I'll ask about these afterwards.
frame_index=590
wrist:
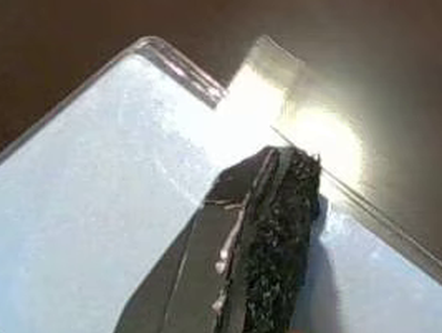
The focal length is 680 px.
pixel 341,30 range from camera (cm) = 15
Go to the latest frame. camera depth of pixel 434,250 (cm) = 12
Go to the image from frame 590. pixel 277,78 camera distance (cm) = 15
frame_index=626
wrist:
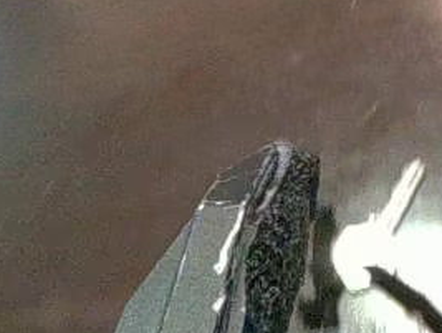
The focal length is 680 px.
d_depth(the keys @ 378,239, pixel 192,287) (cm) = 13
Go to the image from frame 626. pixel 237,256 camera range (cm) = 8
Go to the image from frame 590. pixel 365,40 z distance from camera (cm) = 15
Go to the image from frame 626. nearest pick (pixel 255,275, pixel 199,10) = pixel 255,275
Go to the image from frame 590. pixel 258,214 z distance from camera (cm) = 9
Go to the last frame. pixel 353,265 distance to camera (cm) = 21
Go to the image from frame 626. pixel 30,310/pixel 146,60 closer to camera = pixel 30,310
